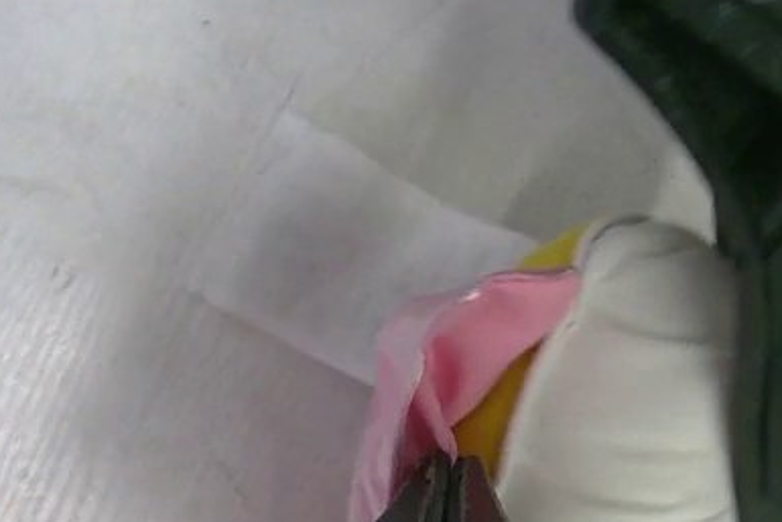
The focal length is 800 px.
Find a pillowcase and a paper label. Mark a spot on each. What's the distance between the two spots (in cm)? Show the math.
Pillowcase: pixel (441, 372), depth ≈ 15.0 cm
Paper label: pixel (352, 248), depth ≈ 20.5 cm
Gap across the image ≈ 4.1 cm
Depth gap = 20.5 − 15.0 = 5.5 cm
Total distance = √(gap across the image² + depth gap²) = √(4.1² + 5.5²) = 6.9 cm
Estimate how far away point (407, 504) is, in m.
0.113
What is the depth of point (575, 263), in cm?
15.7
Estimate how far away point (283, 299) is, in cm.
19.9
